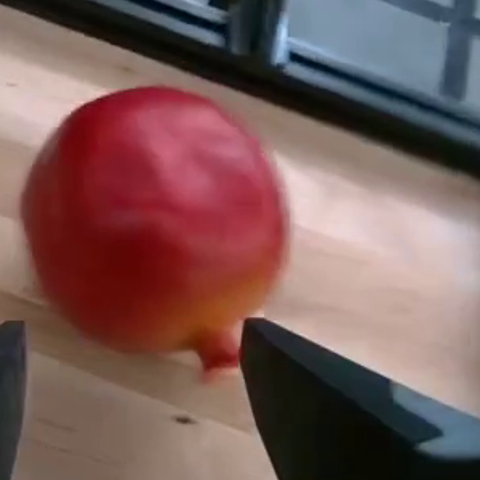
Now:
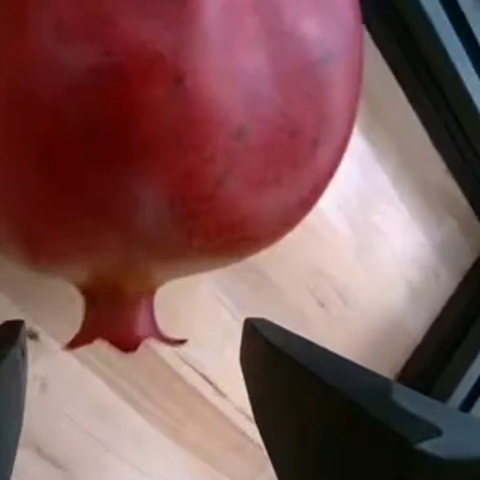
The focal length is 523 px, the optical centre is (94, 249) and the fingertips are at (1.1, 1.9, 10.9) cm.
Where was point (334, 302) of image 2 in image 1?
[415, 306]
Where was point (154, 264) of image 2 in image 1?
[223, 303]
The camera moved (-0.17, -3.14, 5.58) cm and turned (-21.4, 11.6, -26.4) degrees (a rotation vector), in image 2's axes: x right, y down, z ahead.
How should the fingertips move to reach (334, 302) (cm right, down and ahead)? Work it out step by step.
Match in image 1: (415, 306)
Lens distortion: small
Without the rotation = (415, 306) rotated by (21.4, -11.6, 26.4) degrees = (273, 220)
Disparity in y = 220 − 302 = -82 px
Pixels from centre = 220 − 249 = -29 px
Depth = (focal length × move down − pixels from centre × move ahead) / disparity = (523 × (-3.14) − (-29) × 5.58) / (-82) = (-1642.22 − (-161.82)) / (-82) = -1480.4 / (-82) = 18.1 cm
Right of the camera = (x − centre x) × depth / focal length = (334 − 94) × 18.1 / 523 = 8.3 cm
Down from the camera = (y − centre y) × depth / focal length = (302 − 249) × 18.1 / 523 = 1.8 cm
From the fingertips = (right, down, depth) − fingertips = (8.3, 1.8, 18.1) − (1.1, 1.9, 10.9) = (7.2, -0.1, 7.2) cm
Between the fingers? no
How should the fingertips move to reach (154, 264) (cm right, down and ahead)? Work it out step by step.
Match in image 1: (223, 303)
Lens distortion: small
Without the rotation = (223, 303) rotated by (21.4, -11.6, 26.4) degrees = (126, 140)
Disparity in y = 140 − 264 = -124 px
Pixels from centre = 140 − 249 = -109 px
Depth = (focal length × move down − pixels from centre × move ahead) / disparity = (523 × (-3.14) − (-109) × 5.58) / (-124) = (-1642.22 − (-608.22)) / (-124) = -1034 / (-124) = 8.3 cm
Right of the camera = (x − centre x) × depth / focal length = (154 − 94) × 8.3 / 523 = 1.0 cm
Down from the camera = (y − centre y) × depth / focal length = (264 − 249) × 8.3 / 523 = 0.2 cm
From the fingertips = (right, down, depth) − fingertips = (1.0, 0.2, 8.3) − (1.1, 1.9, 10.9) = (-0.1, -1.7, -2.6) cm
Between the fingers? no
